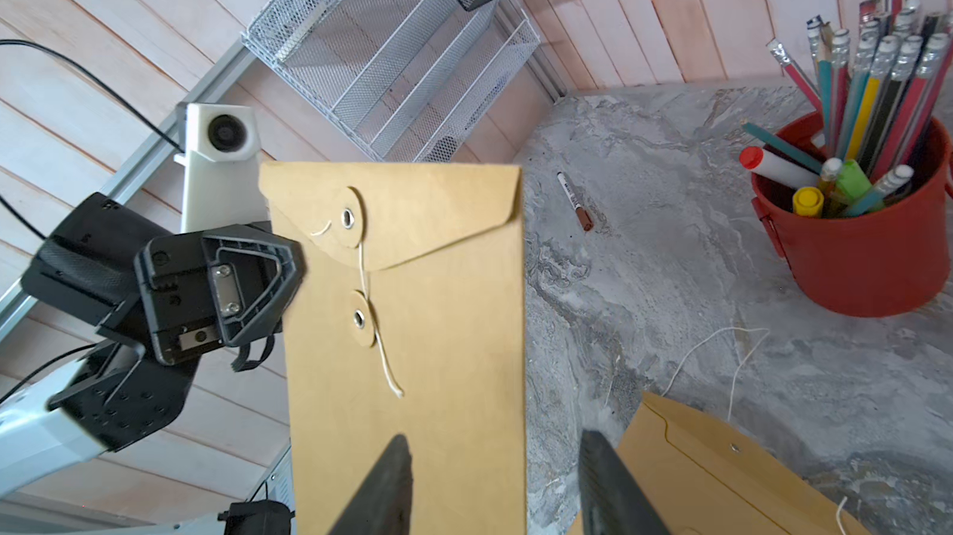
For a narrow frame that holds only half the photo, left or right, which half should go in so the marker at (763,162) is included?
Right

Suppose the image is a map with north at the top. Is the marker at (763,162) north of the red pencil cup at (867,264)?
Yes

In pixel coordinates with the origin at the top-left and y increasing downward, which has the larger y value: the red pencil cup at (867,264) or the marker at (763,162)?
The red pencil cup

Counting pixel columns from the left edge, does the marker at (763,162) come after the middle column?
Yes

